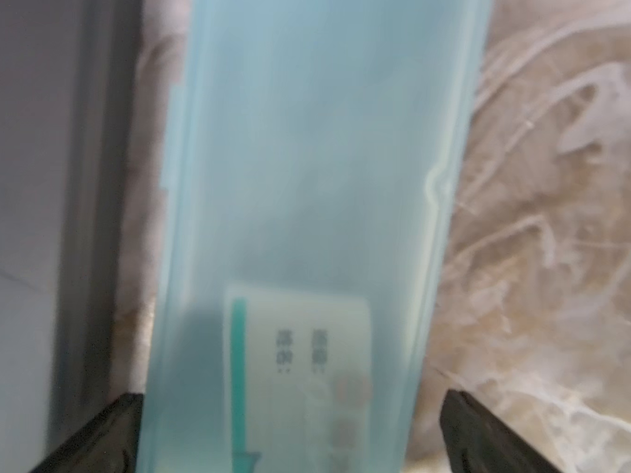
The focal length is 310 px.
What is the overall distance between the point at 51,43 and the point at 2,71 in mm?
16

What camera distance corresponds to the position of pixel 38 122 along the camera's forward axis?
0.282 feet

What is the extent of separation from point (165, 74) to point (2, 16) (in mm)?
47

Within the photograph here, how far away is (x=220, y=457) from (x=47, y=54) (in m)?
0.116

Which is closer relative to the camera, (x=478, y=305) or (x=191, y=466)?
(x=191, y=466)

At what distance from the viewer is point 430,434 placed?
110mm

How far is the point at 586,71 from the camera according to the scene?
0.102 metres

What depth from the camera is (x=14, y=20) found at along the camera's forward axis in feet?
0.271

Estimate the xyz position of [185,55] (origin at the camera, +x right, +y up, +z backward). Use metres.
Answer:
(-0.039, 0.050, -0.089)

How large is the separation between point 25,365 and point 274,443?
0.081 m

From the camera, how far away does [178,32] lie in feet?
0.291

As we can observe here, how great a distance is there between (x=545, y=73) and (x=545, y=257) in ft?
0.177

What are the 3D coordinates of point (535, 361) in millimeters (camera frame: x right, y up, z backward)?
(74, -39, -111)

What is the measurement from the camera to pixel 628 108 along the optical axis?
105mm

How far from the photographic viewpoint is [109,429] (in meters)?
0.076

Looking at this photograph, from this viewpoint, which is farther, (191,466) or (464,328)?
(464,328)

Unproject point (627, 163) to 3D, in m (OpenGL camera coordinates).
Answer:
(0.100, 0.022, -0.107)

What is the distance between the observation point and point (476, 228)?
0.104m

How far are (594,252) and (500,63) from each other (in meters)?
0.065

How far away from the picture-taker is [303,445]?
0.281ft

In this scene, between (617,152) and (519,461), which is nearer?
(519,461)
